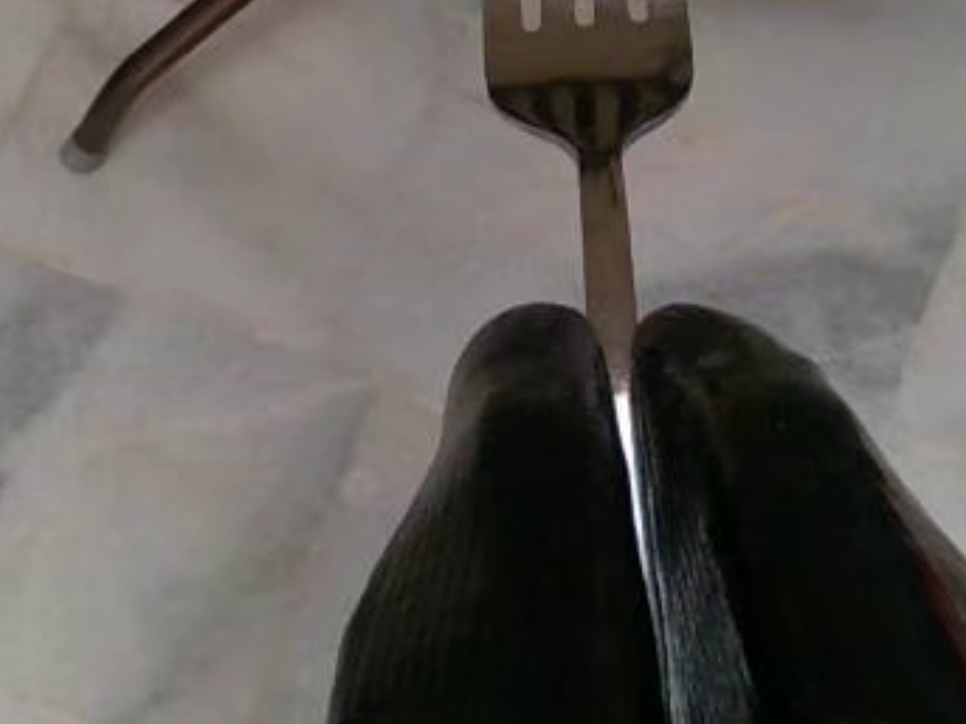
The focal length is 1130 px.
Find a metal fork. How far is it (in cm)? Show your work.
Position in the image: (592, 74)
Endpoints: (488, 76), (691, 68)
Apparent size = √((691 − 488)² + (76 − 68)²) = 203 px
Actual size ≈ 2.1 cm
Distance = focal length × actual size ÷ apparent size = 1130 × 2.1 ÷ 203 = 11.7 cm
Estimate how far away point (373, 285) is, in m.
0.731
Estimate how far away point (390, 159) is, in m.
0.753
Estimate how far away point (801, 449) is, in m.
0.068
